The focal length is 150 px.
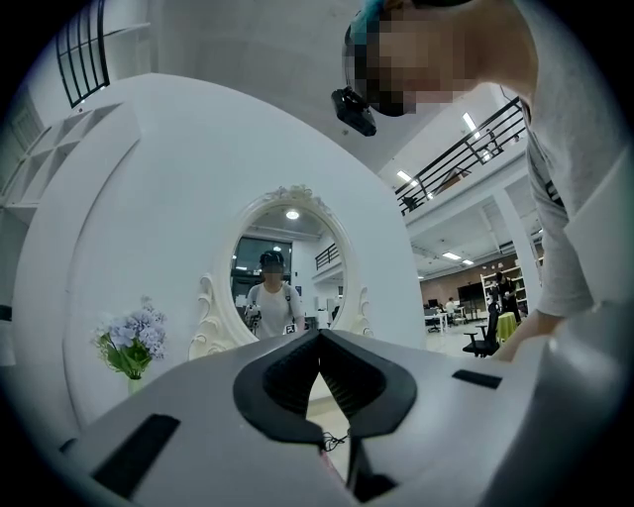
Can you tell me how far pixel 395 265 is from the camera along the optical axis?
2.780 ft

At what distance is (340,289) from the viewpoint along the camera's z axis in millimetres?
637

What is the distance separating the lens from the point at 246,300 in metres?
0.464

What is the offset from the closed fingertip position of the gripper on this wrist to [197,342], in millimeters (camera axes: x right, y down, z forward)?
(-345, 197, 211)

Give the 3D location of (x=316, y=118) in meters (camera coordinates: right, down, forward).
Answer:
(0.003, -3.470, 3.032)

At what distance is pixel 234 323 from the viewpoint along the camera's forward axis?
38.5cm

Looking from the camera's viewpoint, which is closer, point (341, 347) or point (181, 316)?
point (341, 347)

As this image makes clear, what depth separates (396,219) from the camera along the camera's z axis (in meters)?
1.059

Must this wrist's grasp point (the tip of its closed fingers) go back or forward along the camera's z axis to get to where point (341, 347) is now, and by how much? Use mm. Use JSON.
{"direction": "back", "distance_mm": 35}

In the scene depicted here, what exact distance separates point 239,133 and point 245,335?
0.994m

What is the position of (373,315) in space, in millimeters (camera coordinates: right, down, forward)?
(267, 285, 641)

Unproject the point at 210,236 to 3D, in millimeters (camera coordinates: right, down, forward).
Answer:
(-363, -62, 449)

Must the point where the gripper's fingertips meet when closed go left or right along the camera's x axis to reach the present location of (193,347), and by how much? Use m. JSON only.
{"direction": "left", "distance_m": 0.355}

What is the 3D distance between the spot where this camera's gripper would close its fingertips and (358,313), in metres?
0.538

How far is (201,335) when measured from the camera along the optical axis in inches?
13.23

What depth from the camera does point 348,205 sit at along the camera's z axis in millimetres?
816

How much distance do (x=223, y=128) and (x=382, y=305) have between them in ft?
4.294

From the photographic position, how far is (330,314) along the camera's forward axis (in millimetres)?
577

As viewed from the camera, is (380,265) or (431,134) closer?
(380,265)

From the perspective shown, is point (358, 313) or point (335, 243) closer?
point (358, 313)

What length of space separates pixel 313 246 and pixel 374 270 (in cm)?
34.6

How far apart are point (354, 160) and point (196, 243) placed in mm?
1211

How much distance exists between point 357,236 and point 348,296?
12.79 inches

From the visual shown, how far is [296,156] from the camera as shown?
30.46 inches

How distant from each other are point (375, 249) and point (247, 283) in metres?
0.665

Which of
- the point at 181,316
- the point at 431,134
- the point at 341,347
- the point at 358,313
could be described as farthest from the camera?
the point at 431,134

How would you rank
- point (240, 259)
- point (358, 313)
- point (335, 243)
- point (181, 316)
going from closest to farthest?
point (181, 316) < point (240, 259) < point (358, 313) < point (335, 243)
